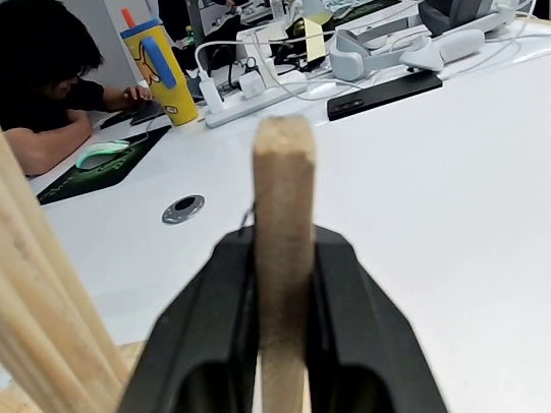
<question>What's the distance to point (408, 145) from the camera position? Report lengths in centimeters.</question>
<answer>33.6 cm</answer>
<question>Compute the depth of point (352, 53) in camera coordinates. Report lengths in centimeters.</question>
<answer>56.1 cm</answer>
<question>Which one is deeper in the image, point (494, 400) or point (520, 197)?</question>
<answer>Point (520, 197)</answer>
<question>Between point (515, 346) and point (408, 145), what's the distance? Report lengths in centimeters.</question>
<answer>22.9 cm</answer>
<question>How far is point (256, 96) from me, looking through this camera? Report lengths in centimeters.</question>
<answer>63.4 cm</answer>
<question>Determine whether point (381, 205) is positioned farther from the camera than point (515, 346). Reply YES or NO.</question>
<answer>YES</answer>
